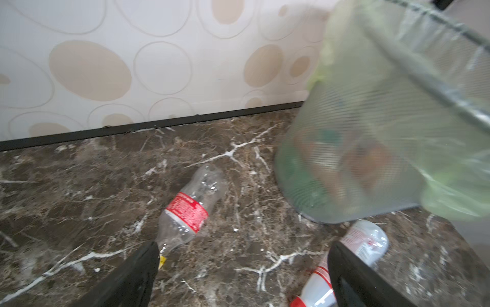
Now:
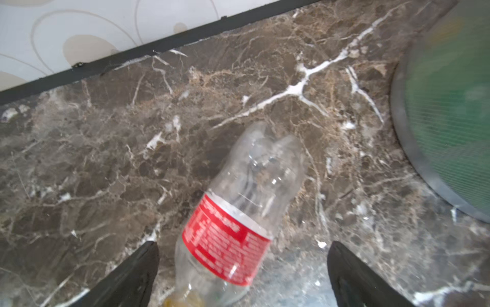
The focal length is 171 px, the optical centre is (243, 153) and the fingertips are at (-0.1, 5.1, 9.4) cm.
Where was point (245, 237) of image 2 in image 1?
[195, 206]
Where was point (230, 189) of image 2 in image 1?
[191, 190]
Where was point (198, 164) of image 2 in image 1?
[174, 185]
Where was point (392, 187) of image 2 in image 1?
[272, 203]
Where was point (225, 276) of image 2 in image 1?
[185, 220]
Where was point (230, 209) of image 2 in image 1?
[190, 195]
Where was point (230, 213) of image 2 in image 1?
[190, 196]
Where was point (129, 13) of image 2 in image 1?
[147, 108]
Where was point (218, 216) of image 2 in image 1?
[184, 197]
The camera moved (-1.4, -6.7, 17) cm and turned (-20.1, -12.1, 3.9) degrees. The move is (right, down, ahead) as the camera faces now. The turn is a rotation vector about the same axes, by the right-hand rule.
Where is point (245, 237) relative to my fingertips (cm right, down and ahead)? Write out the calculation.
Match in image 1: (195, 206)
Lens distortion: small
With the camera's turn undone = (195, 206) rotated by (20.1, 12.1, -3.9) degrees = (235, 145)
Shift in y = 145 - 237 = -92 px
Pixels from centre = 145 - 153 = -8 px
Depth = (focal length × move down - pixels from centre × move ahead) / shift = (171 × (-6.7) - (-8) × 17) / (-92) = (-1145.7 - (-136)) / (-92) = -1009.7 / (-92) = 11.0 cm
Right of the camera ≈ 0.2 cm
Down from the camera ≈ 5.1 cm
From the fingertips = (right, down, depth) - fingertips = (0.2, 5.1, 11.0) - (-0.1, 5.1, 9.4) = (0.3, 0.0, 1.6) cm
Between the fingers? maybe
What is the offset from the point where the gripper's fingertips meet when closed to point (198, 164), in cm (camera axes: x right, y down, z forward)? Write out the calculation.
Match in image 1: (174, 185)
Lens distortion: small, but non-square pixels can throw off triangulation
Depth ≈ 17.4 cm
Right of the camera = (x - centre x) × depth / focal length = (198 - 243) × 17.4 / 171 = -4.6 cm
Down from the camera = (y - centre y) × depth / focal length = (164 - 153) × 17.4 / 171 = 1.1 cm
From the fingertips = (right, down, depth) - fingertips = (-4.6, 1.1, 17.4) - (-0.1, 5.1, 9.4) = (-4.5, -4.0, 8.0) cm
Between the fingers? no
